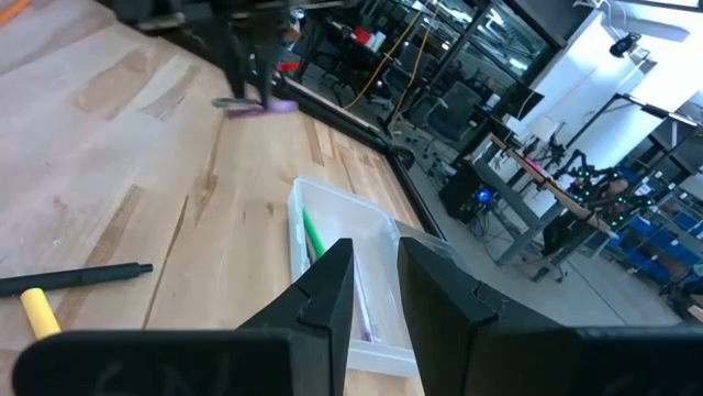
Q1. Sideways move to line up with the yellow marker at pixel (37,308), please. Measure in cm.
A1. 17.3 centimeters left

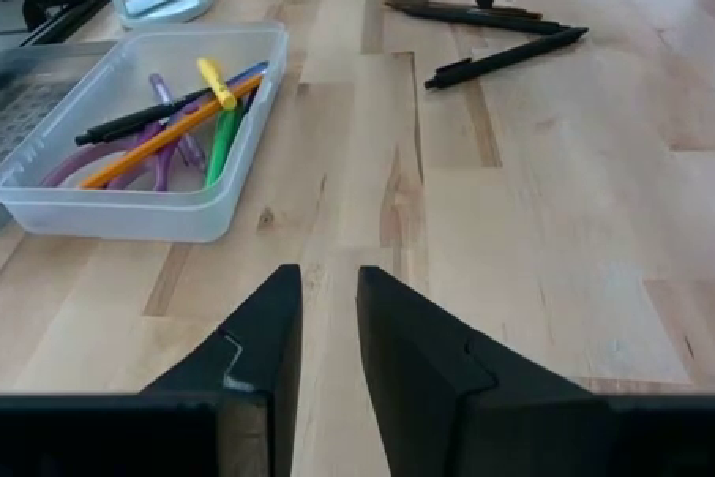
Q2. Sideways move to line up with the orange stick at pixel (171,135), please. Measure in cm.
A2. 7.8 centimeters left

